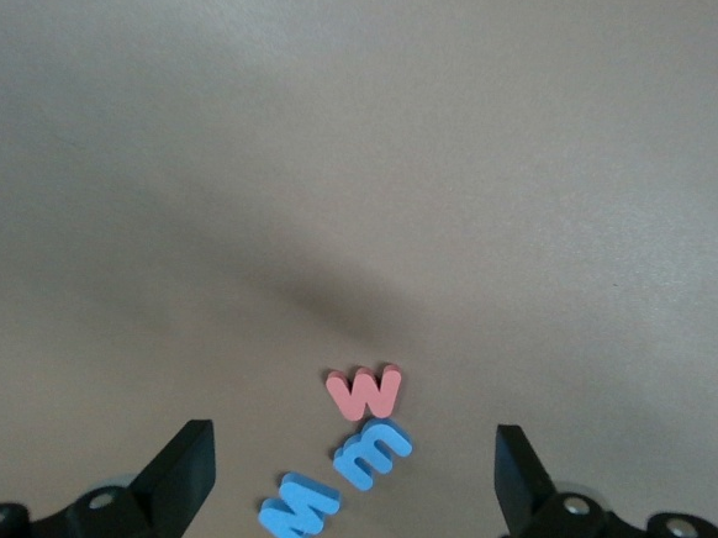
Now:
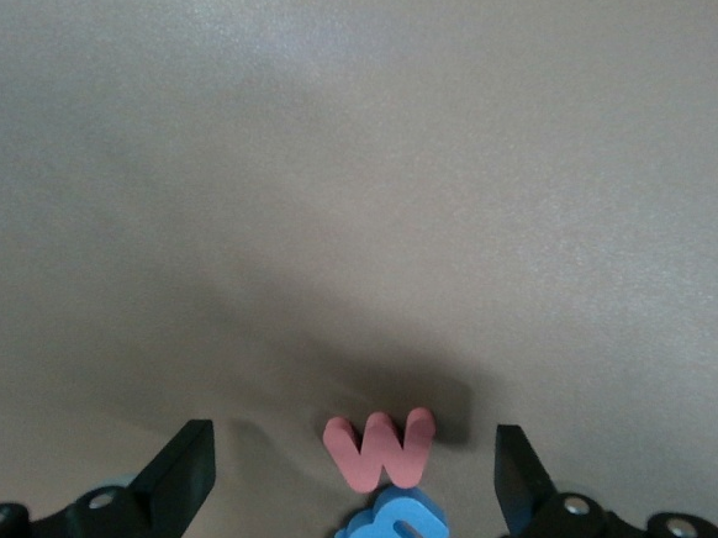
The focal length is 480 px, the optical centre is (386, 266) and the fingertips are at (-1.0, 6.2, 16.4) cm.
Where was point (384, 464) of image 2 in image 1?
[367, 402]
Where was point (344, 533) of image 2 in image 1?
[341, 450]
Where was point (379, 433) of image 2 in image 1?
[364, 382]
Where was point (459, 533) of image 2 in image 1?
[419, 449]
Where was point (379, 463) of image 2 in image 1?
[364, 401]
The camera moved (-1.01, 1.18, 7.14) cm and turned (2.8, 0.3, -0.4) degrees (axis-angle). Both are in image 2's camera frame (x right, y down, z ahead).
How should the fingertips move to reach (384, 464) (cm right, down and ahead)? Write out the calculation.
Same point in image 1: (367, 402)
Lens distortion: small
With the camera's turn undone = (367, 402) rotated by (-2.8, -0.3, 0.4) degrees = (363, 428)
Parallax in y = 428 - 464 = -36 px
Pixels from centre = 428 - 266 = 162 px
Depth = (focal length * move down - pixels from centre * move ahead) / parallax = (480 * 1.18 - 162 * 7.14) / (-36) = (566.4 - 1156.68) / (-36) = -590.28 / (-36) = 16.4 cm
Right of the camera = (x - centre x) * depth / focal length = (384 - 386) * 16.4 / 480 = -0.1 cm
Down from the camera = (y - centre y) * depth / focal length = (464 - 266) * 16.4 / 480 = 6.8 cm
From the fingertips = (right, down, depth) - fingertips = (-0.1, 6.8, 16.4) - (-1.0, 6.2, 16.4) = (0.9, 0.6, 0.0) cm
Between the fingers? yes
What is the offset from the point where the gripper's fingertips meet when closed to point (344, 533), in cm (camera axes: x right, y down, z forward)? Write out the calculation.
Same point in image 1: (341, 450)
Lens distortion: small
With the camera's turn undone = (341, 450) rotated by (-2.8, -0.3, 0.4) degrees = (336, 477)
Parallax in y = 477 - 533 = -56 px
Pixels from centre = 477 - 266 = 211 px
Depth = (focal length * move down - pixels from centre * move ahead) / parallax = (480 * 1.18 - 211 * 7.14) / (-56) = (566.4 - 1506.54) / (-56) = -940.14 / (-56) = 16.8 cm
Right of the camera = (x - centre x) * depth / focal length = (344 - 386) * 16.8 / 480 = -1.5 cm
Down from the camera = (y - centre y) * depth / focal length = (533 - 266) * 16.8 / 480 = 9.3 cm
From the fingertips = (right, down, depth) - fingertips = (-1.5, 9.3, 16.8) - (-1.0, 6.2, 16.4) = (-0.5, 3.1, 0.4) cm
Between the fingers? no
